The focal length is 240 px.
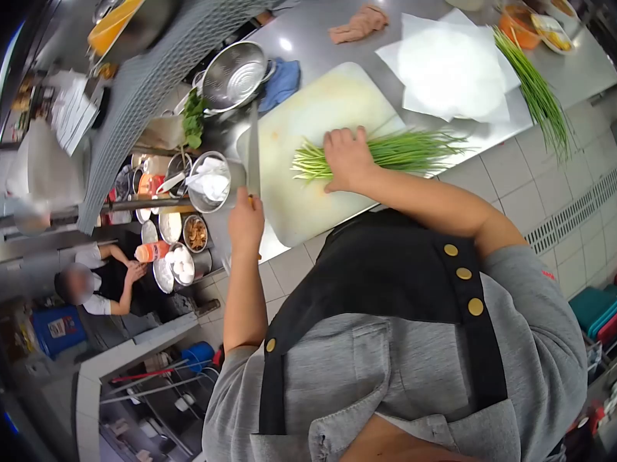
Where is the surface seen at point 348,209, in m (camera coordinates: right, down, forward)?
(0.089, -0.048, 0.519)

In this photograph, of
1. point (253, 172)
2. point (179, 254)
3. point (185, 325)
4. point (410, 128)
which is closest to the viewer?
point (410, 128)

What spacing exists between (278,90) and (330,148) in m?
0.26

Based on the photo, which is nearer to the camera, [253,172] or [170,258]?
[253,172]

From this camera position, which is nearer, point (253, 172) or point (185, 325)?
point (253, 172)

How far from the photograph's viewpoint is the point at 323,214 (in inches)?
20.90

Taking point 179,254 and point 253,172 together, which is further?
point 179,254

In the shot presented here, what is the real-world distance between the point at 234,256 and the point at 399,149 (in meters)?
0.39

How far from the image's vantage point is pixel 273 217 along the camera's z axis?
1.929ft

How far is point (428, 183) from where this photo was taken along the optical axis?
0.34 meters

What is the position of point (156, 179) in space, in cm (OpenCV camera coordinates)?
(-48.6, -16.1, 63.2)

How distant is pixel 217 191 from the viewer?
1.987 feet

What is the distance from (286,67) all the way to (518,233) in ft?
2.06

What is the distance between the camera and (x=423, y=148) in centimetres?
43.4

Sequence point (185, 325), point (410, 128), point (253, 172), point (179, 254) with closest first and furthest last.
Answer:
point (410, 128) < point (253, 172) < point (179, 254) < point (185, 325)

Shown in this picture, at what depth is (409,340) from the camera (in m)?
0.17

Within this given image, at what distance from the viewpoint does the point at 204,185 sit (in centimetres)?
60.2

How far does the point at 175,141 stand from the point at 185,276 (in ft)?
1.46

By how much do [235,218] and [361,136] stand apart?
0.29 meters

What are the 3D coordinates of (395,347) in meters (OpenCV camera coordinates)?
(0.072, 0.099, 0.173)

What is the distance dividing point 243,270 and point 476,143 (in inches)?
22.43

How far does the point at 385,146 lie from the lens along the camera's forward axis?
1.439 ft

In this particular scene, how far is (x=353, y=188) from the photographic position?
1.360ft
